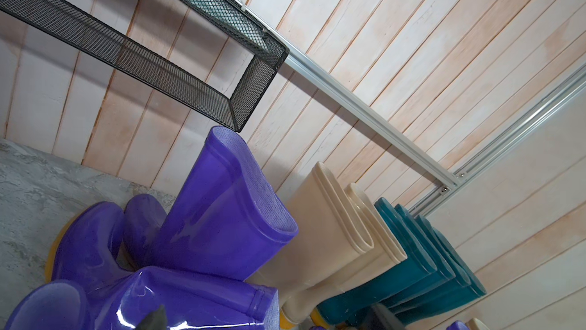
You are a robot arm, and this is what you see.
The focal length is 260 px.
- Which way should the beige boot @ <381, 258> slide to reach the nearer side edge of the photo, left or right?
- right
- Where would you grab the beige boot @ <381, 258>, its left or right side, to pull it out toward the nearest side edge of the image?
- right
